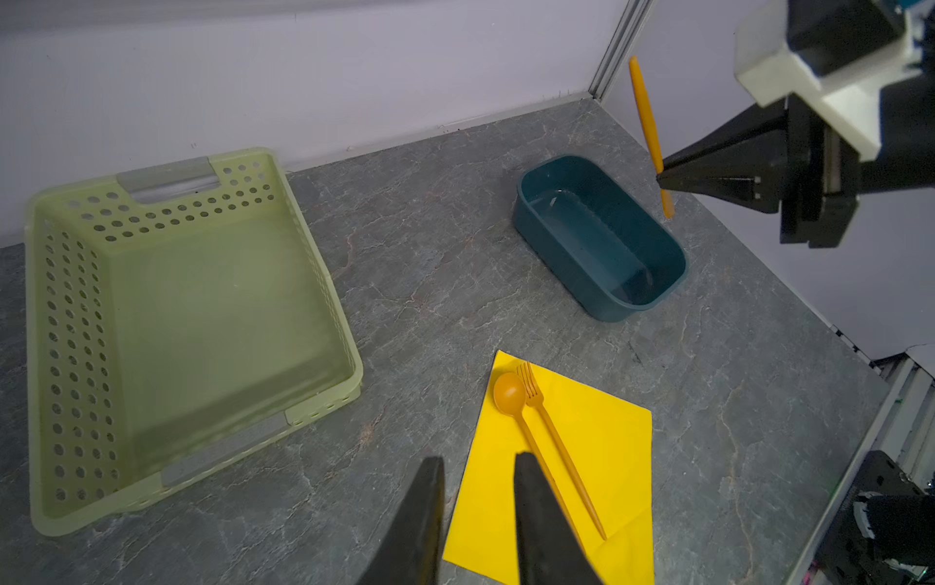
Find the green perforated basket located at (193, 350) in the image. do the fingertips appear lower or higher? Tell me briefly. In the image, the fingertips appear lower than the green perforated basket located at (193, 350).
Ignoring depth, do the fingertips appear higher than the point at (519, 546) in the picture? Yes.
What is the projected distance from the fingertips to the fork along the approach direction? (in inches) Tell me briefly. 9.1 inches or so.
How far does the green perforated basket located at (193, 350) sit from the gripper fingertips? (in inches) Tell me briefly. About 15.0 inches from the green perforated basket.
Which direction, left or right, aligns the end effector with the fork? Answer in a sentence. That's right.
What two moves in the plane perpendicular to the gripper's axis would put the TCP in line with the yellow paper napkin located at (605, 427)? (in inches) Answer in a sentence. The sideways and vertical offset from the gripper's axis to the yellow paper napkin located at (605, 427) is 6.2 inches to the right and 8.7 inches down.
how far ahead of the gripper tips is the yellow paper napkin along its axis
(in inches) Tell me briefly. Around 8.4 inches to go.
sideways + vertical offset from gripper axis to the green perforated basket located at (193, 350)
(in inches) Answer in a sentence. Move 11.3 inches to the left and 4.7 inches down.
